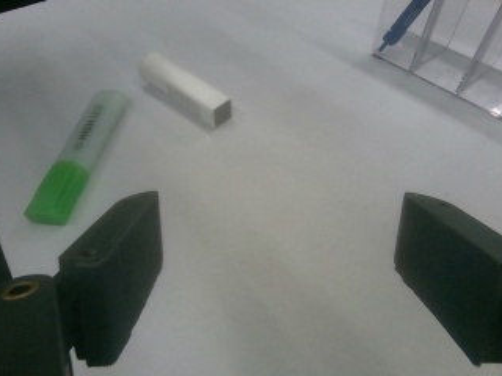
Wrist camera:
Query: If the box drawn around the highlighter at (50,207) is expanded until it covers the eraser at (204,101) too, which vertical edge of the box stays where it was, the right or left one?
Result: left
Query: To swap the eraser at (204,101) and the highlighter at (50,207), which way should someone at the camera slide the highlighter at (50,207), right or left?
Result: right
